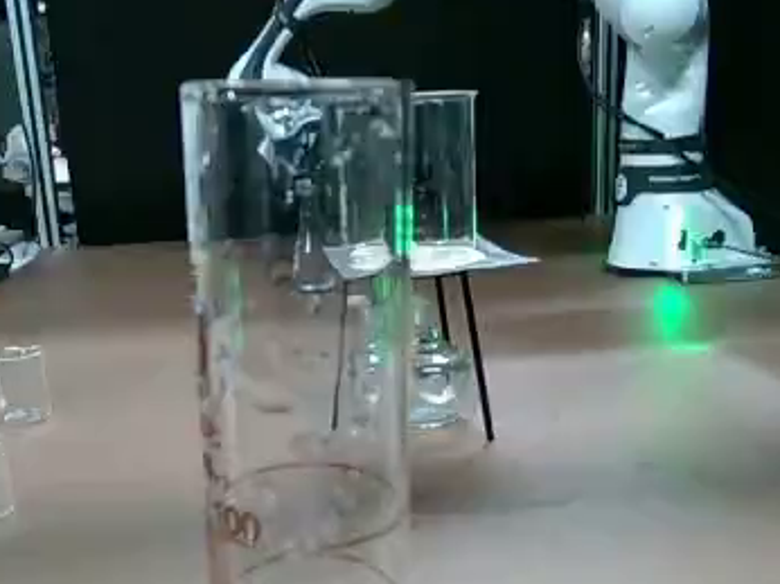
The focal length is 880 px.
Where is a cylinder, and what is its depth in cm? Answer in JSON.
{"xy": [298, 167], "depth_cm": 11.1}
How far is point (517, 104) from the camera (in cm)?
177.6
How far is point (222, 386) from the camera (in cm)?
12.1
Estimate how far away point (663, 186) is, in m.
1.17
